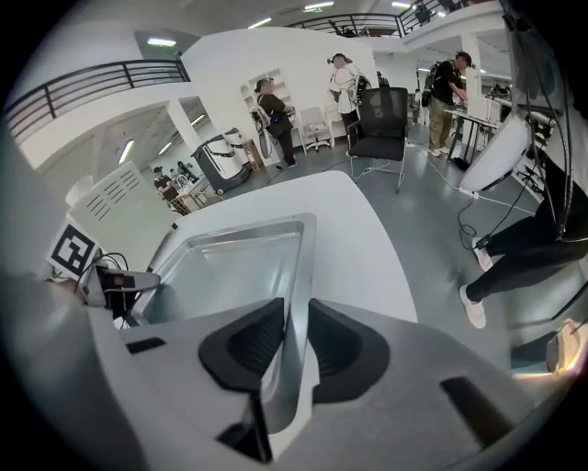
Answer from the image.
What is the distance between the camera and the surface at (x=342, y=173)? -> 0.283 m
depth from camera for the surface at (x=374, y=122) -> 1.077 m
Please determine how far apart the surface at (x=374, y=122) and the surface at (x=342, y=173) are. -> 1.436 m
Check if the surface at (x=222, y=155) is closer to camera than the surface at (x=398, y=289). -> No
